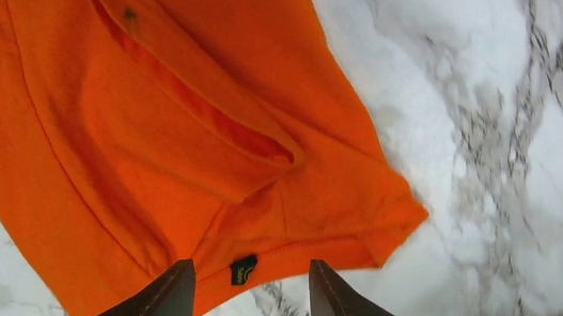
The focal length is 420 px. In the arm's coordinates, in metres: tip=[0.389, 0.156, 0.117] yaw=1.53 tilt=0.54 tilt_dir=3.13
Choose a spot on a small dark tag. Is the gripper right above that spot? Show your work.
Small dark tag: pixel (241, 268)
Spot straight below the gripper: (258, 201)
Error right in the image ≈ -0.011 m
Error up in the image ≈ -0.044 m
Image right, in the arm's axes = (cos(yaw), sin(yaw)) = (cos(1.53), sin(1.53)) = (0.041, 0.999)
Image up, in the arm's axes = (-sin(yaw), cos(yaw)) = (-0.999, 0.041)
Move = error right × image right + error up × image up = -0.011 × (0.041, 0.999) + (-0.044) × (-0.999, 0.041) = (0.044, -0.013) m
New position = tip + move = (0.389, 0.156) + (0.044, -0.013) = (0.433, 0.143) m
Distance to move = √(0.044² + (-0.013)²) = 0.046 m
Lined up (within 0.02 m)? 0.046 ≥ 0.02, so no
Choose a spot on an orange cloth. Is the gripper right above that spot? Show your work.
Orange cloth: pixel (154, 111)
Spot straight below the gripper: (258, 201)
Error right in the image ≈ -0.054 m
Error up in the image ≈ 0.048 m
Image right, in the arm's axes = (cos(yaw), sin(yaw)) = (cos(1.53), sin(1.53)) = (0.041, 0.999)
Image up, in the arm's axes = (-sin(yaw), cos(yaw)) = (-0.999, 0.041)
Move = error right × image right + error up × image up = -0.054 × (0.041, 0.999) + 0.048 × (-0.999, 0.041) = (-0.050, -0.052) m
New position = tip + move = (0.389, 0.156) + (-0.050, -0.052) = (0.339, 0.104) m
Distance to move = √((-0.050)² + (-0.052)²) = 0.072 m
Lined up (within 0.02 m)? 0.072 ≥ 0.02, so no
